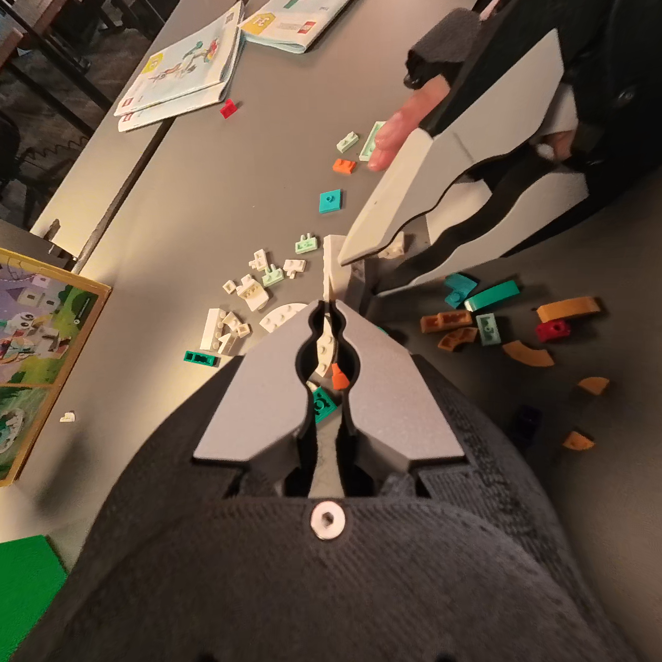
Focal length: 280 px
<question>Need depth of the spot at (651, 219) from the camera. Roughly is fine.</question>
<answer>0.13 metres.</answer>
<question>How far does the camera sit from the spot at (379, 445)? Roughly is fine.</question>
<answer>0.07 metres.</answer>
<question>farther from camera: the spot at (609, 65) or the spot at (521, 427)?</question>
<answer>The spot at (521, 427).</answer>
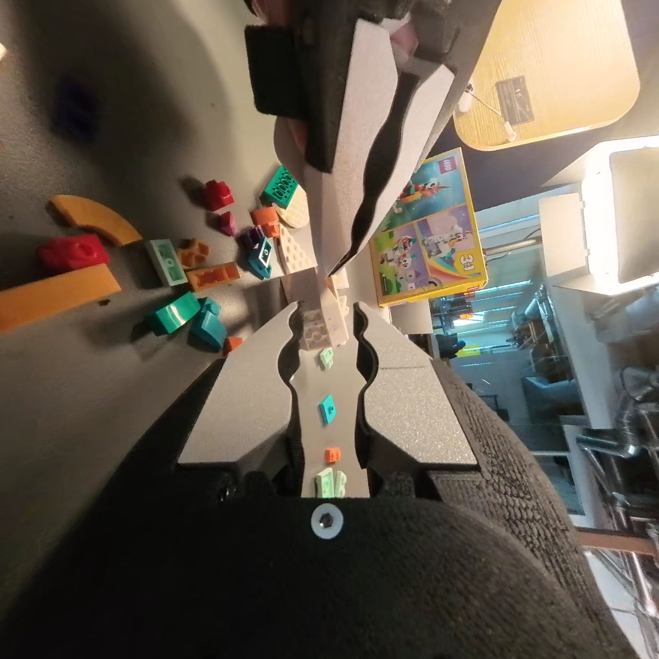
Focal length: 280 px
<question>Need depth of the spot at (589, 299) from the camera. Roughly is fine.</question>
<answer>4.19 metres.</answer>
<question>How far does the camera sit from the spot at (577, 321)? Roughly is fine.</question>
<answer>4.18 metres.</answer>
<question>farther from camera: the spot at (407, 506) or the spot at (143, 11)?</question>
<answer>The spot at (143, 11).</answer>
